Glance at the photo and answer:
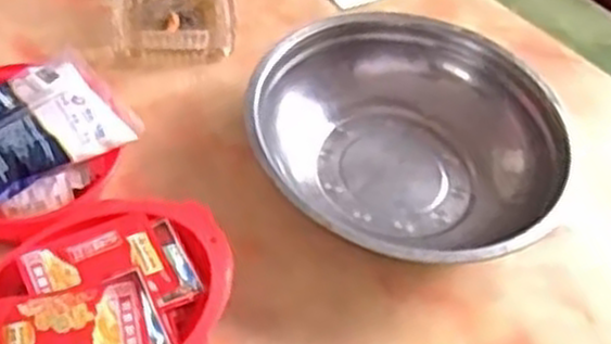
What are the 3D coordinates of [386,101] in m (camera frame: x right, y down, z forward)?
(0.073, -0.066, 0.801)

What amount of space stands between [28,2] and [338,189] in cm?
38.2

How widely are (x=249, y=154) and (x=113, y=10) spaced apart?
0.245m

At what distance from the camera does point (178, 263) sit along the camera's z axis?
2.081 ft

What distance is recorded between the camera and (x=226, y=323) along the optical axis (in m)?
0.645

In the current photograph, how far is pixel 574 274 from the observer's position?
28.43 inches

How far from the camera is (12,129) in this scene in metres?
0.642

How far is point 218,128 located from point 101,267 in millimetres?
205

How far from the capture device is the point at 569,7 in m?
0.953

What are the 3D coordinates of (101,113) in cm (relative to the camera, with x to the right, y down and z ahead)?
(-16.5, -4.7, 67.7)

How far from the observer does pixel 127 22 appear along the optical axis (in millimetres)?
872

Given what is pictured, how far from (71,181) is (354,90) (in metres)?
0.272

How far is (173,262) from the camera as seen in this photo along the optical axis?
0.634 m

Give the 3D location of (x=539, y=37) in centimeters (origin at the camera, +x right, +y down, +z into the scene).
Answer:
(24.0, -14.2, 92.7)

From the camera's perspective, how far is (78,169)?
2.206 feet

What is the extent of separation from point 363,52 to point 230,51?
129 millimetres

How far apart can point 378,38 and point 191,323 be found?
31.4 centimetres

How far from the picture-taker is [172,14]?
33.70 inches
